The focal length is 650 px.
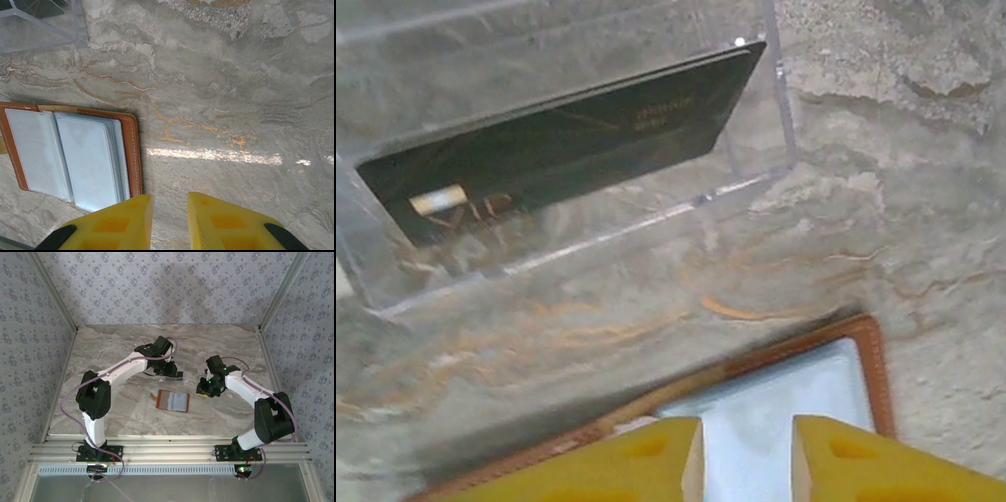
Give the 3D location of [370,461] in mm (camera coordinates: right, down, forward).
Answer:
(-82, 57, 189)

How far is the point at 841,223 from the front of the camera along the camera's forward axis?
0.22 meters

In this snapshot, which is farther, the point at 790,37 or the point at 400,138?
the point at 790,37

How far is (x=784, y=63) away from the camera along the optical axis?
204 mm

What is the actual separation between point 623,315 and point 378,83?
93 mm

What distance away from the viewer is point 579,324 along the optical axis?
0.20m

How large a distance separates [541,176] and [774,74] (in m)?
0.09

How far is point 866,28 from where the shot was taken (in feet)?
0.69

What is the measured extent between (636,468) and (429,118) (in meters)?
0.13

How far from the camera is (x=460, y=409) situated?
7.64 inches

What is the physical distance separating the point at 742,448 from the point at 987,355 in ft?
0.37

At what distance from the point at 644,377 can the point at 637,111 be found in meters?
0.09

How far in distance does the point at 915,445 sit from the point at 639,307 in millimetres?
127

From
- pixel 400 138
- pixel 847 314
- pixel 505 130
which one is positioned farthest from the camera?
pixel 847 314

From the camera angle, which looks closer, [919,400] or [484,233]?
[484,233]

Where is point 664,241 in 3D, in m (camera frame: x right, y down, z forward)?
(-0.002, -0.003, 0.203)

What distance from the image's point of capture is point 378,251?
0.18 metres

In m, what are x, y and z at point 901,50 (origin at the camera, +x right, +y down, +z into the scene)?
(0.080, -0.070, 0.216)

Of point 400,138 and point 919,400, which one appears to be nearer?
point 400,138

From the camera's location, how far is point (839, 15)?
0.21 m

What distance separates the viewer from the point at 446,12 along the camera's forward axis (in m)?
0.17

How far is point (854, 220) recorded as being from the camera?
0.22 metres

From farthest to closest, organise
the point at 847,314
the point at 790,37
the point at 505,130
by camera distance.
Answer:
the point at 847,314
the point at 790,37
the point at 505,130
